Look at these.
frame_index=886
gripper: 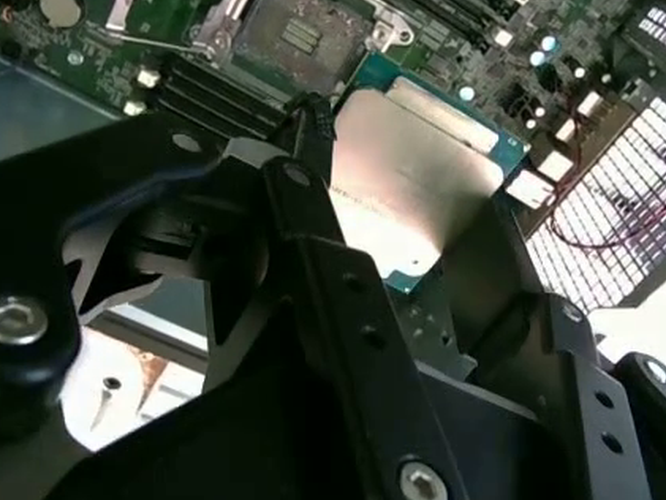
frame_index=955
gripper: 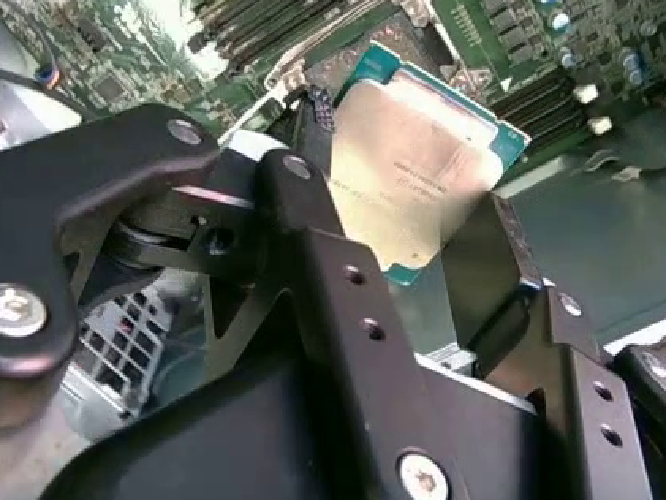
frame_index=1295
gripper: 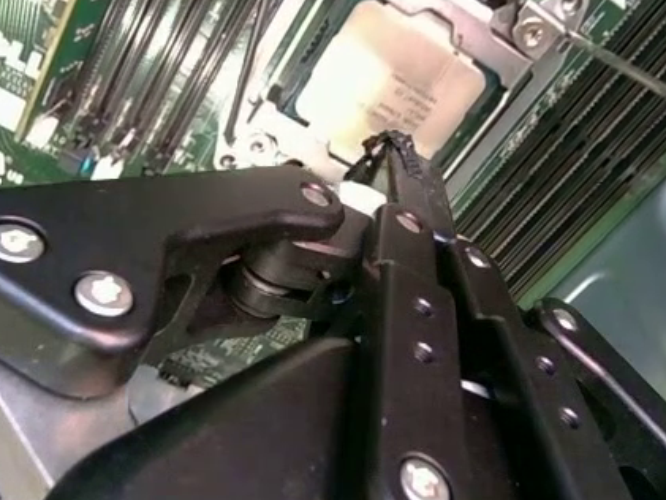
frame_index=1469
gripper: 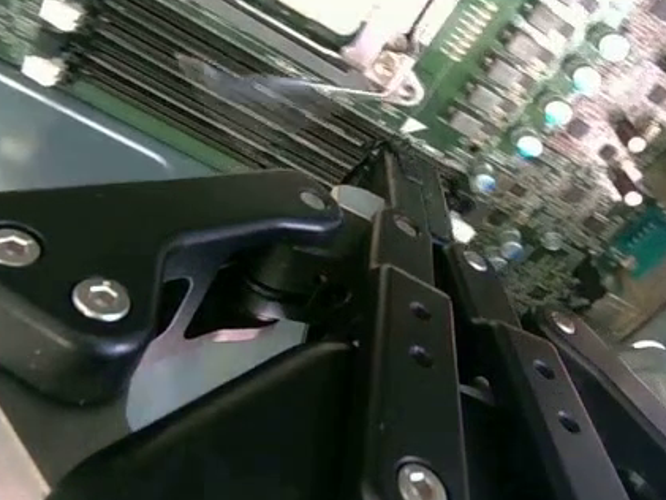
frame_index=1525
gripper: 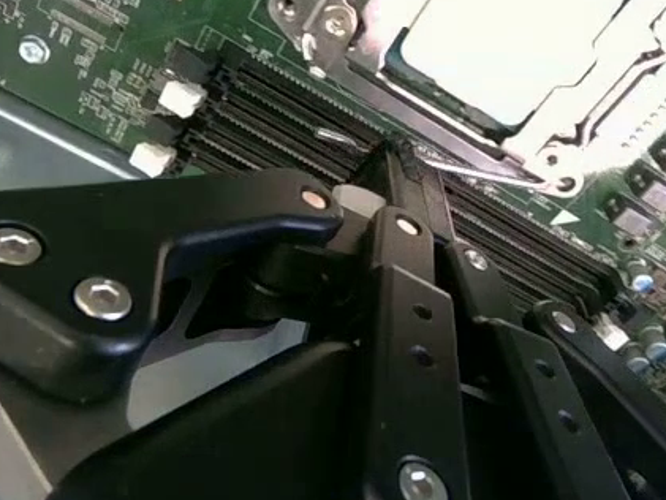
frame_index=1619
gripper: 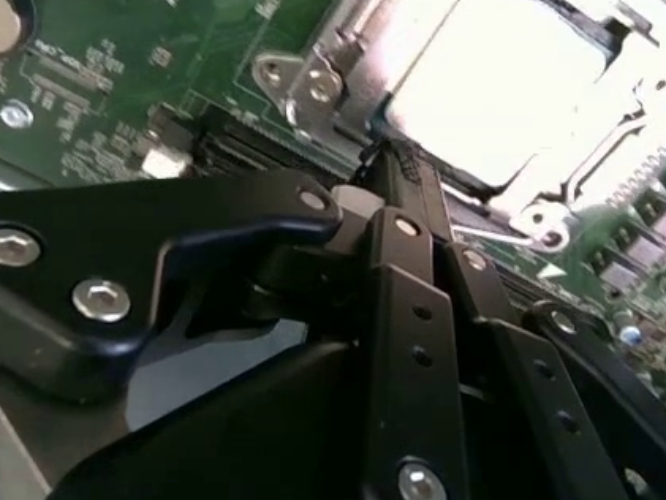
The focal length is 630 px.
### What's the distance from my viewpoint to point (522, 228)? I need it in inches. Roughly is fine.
7 in.

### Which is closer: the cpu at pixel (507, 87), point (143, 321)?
Point (143, 321).

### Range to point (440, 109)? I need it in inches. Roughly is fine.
6 in.

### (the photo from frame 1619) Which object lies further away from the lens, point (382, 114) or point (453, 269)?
Point (382, 114).

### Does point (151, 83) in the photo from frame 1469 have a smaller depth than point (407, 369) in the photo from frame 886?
No.

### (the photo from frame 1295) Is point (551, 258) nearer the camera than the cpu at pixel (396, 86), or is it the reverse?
The cpu at pixel (396, 86).

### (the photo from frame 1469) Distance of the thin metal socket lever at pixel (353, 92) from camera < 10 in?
Yes.

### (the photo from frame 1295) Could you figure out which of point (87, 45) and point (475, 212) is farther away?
Point (475, 212).

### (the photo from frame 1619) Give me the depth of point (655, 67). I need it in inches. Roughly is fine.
6 in.

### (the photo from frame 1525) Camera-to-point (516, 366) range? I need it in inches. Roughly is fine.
4 in.

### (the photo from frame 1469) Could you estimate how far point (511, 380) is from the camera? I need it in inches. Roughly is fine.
4 in.

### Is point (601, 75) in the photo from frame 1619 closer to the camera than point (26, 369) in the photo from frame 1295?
No.

